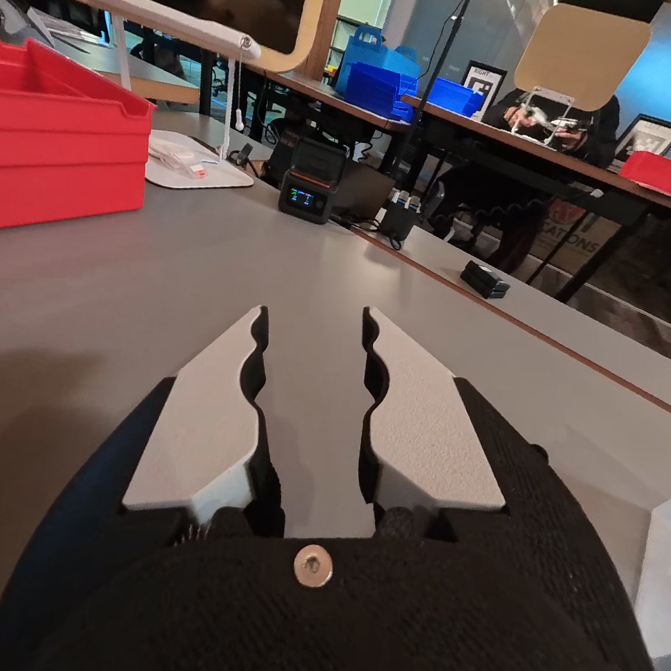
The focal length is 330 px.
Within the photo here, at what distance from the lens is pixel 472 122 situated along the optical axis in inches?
55.11

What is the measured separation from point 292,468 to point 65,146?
309 mm

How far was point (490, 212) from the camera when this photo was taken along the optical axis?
1537 millimetres

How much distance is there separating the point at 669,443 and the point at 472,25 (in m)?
3.975

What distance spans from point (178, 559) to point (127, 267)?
289mm

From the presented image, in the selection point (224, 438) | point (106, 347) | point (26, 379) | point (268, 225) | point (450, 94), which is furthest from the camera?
point (450, 94)

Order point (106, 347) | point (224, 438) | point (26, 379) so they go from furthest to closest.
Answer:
1. point (106, 347)
2. point (26, 379)
3. point (224, 438)

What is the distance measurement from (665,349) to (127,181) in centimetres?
360.1

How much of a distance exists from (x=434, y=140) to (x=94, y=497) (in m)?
1.807

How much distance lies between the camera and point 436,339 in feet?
1.140

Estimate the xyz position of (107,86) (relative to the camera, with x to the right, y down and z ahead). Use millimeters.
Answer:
(-228, -247, 317)

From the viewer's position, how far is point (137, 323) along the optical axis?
232 mm

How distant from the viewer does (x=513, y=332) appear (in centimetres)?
41.6

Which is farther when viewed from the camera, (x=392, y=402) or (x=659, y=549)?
(x=659, y=549)

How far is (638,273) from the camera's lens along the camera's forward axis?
10.514 ft

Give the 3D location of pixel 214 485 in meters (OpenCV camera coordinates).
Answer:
(-0.024, 0.030, 0.064)

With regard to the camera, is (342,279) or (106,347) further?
(342,279)

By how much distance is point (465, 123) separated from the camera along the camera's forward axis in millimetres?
1411

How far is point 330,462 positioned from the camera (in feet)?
0.661

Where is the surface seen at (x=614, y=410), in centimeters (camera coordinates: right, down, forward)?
(28.6, 7.8, 35.7)

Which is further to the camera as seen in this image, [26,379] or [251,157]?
[251,157]

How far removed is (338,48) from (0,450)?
470.3 cm

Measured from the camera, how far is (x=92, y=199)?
0.985ft
